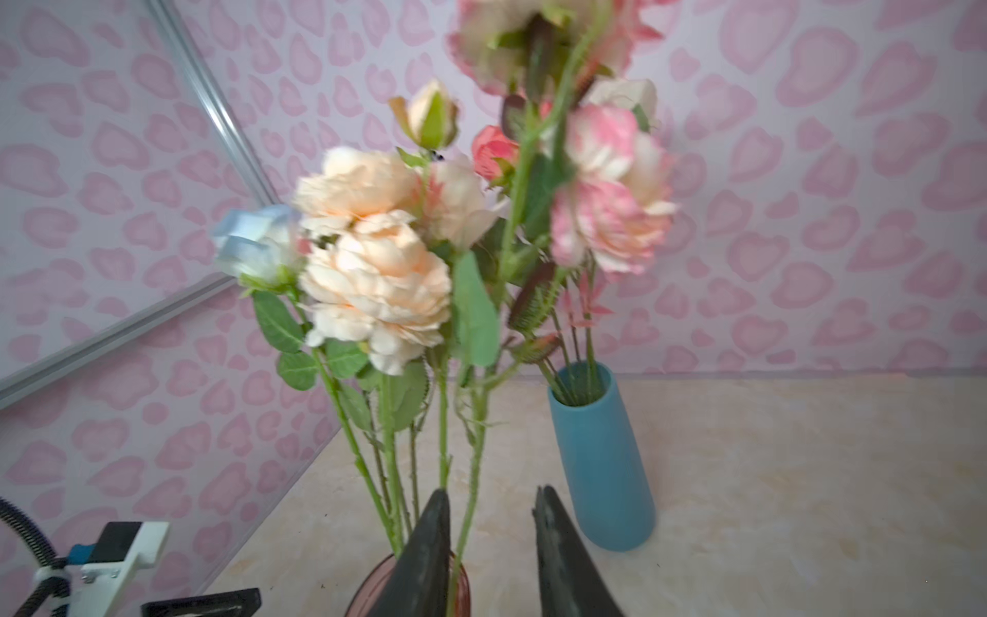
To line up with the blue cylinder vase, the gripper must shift right.
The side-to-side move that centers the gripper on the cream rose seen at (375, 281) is 5 centimetres to the left.
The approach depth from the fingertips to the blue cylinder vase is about 19 centimetres.
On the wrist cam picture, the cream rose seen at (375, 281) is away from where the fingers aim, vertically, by 3 centimetres up.
